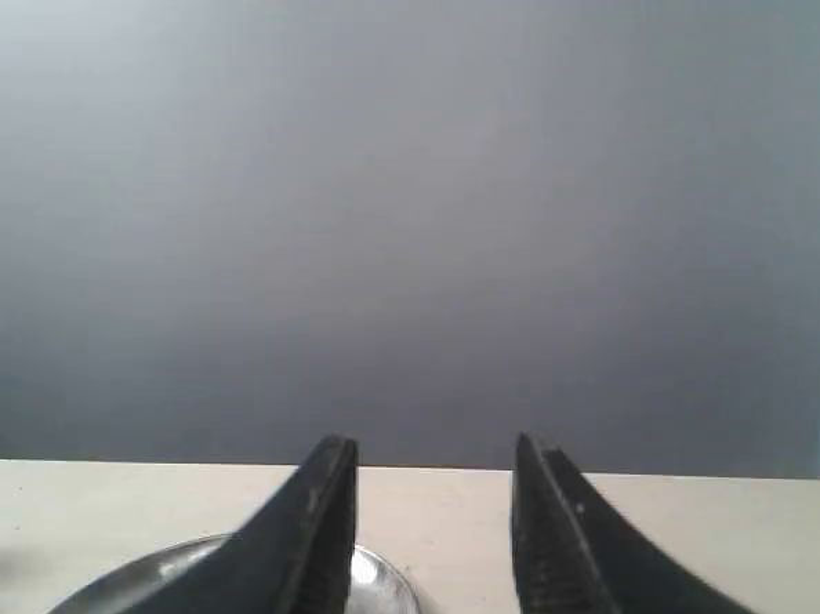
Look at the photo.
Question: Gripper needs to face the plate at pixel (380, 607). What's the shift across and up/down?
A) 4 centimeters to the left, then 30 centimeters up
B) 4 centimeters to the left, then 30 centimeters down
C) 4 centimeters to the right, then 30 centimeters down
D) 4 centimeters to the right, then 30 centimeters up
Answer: B) 4 centimeters to the left, then 30 centimeters down

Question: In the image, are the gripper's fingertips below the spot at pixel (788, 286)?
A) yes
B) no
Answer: A) yes

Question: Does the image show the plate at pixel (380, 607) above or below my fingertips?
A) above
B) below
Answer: B) below

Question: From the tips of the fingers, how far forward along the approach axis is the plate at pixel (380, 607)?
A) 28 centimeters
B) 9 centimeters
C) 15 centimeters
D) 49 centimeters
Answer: A) 28 centimeters

